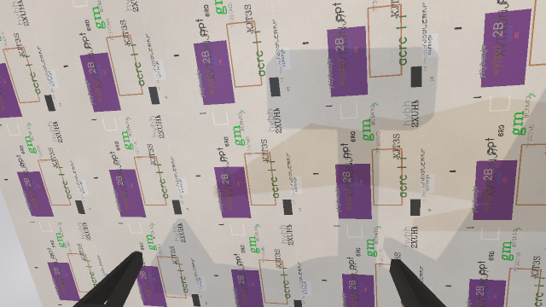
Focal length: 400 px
With respect to the gripper tips, the lateral displacement of pixel 126,93 is 2.4 inches to the left.
From the end effector fingertips to the sheet of paper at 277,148 it is 1.8 inches.
Along where the gripper points, the separation between its tips and pixel 126,93 is 1.9 inches.
Depth-wise, along the approach, pixel 328,158 lies in front of the fingers by 1.2 inches.
Along where the gripper points, the separation between its tips and pixel 483,286 is 0.6 inches.
In the plane normal to the approach direction, the tool must move to align with pixel 483,286 by 3.6 inches to the right and 0.9 inches down.
To center on pixel 328,158, the arm must translate right.
